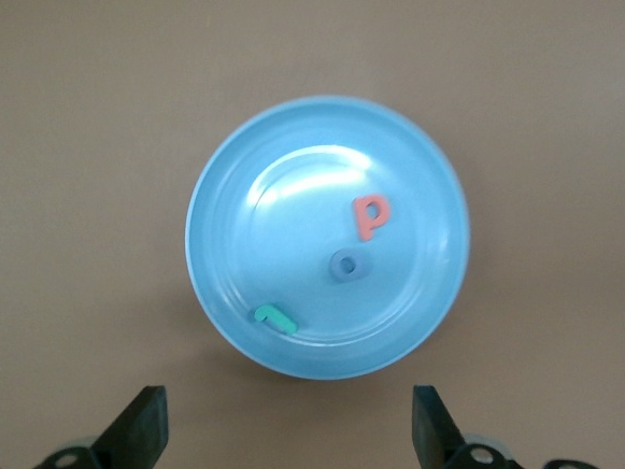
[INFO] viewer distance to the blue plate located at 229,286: 0.298 m
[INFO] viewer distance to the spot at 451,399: 0.326 m
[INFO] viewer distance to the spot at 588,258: 0.329 m
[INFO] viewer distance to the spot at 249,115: 0.307 m
